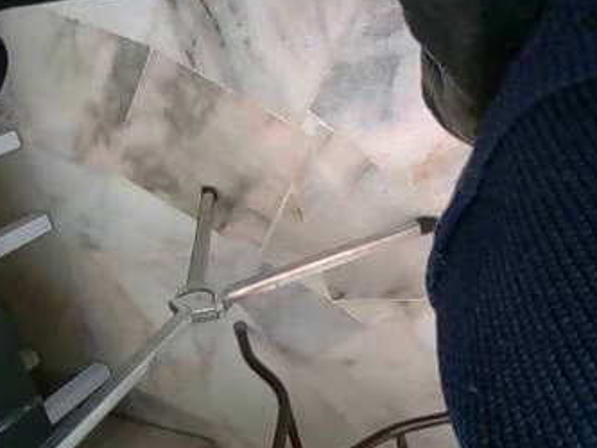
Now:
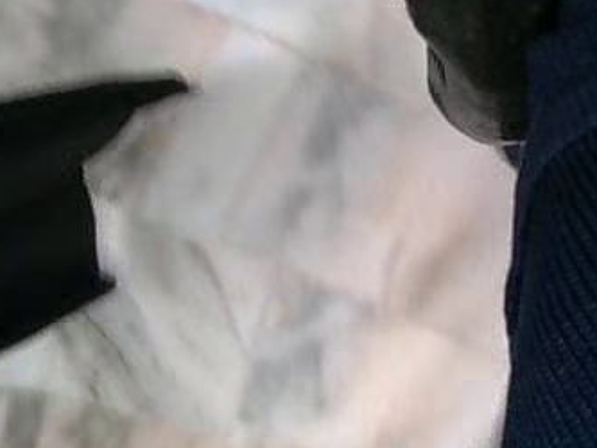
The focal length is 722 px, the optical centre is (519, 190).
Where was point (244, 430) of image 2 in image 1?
[315, 122]
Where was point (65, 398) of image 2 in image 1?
[164, 57]
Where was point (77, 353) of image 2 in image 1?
[180, 18]
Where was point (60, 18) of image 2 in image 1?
out of view
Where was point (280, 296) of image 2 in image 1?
[370, 7]
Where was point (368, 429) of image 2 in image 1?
[423, 146]
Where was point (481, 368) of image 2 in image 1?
hidden
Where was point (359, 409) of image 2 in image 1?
[419, 127]
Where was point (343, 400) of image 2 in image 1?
[407, 116]
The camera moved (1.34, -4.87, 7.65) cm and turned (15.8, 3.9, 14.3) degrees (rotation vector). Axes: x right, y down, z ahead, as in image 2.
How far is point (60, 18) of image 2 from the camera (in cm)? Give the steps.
In image 1: out of view, so can't triangulate
Estimated depth ~ 93.4 cm
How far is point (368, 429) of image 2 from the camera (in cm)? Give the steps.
In image 1: (423, 146)
Lens distortion: small
Without the rotation = (423, 146) rotated by (-15.8, -3.9, -14.3) degrees = (387, 379)
Disparity in y = 379 - 429 = -50 px
Pixels from centre = 379 - 190 = 189 px
Depth = (focal length * move down - pixels from centre * move ahead) / disparity = (722 * (-4.87) - 189 * 7.65) / (-50) = (-3516.14 - 1445.85) / (-50) = -4961.99 / (-50) = 99.2 cm
